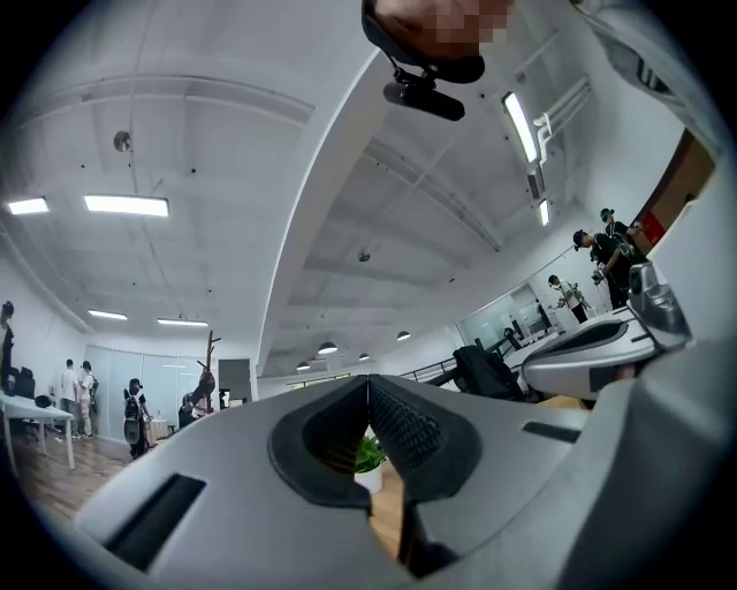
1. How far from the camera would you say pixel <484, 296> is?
Approximately 5.02 m
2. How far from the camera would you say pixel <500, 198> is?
Approximately 2.94 m
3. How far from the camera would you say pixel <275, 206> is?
Approximately 2.22 m
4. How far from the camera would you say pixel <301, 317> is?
Approximately 4.72 m
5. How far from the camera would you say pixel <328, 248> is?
Approximately 3.17 m
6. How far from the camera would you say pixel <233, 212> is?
Approximately 2.04 m
